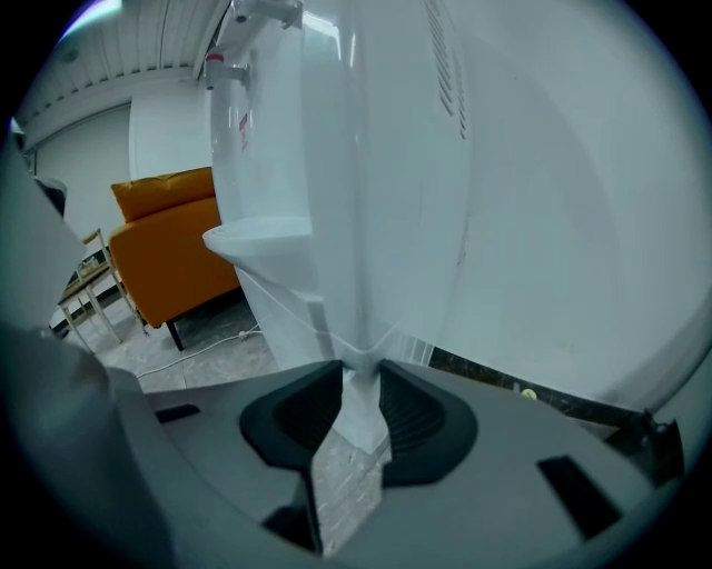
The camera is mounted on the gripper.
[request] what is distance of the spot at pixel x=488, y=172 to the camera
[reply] 20.4 cm.
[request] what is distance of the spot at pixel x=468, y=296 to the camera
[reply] 31.1 cm.
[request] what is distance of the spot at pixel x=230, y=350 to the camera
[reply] 50.9 cm.
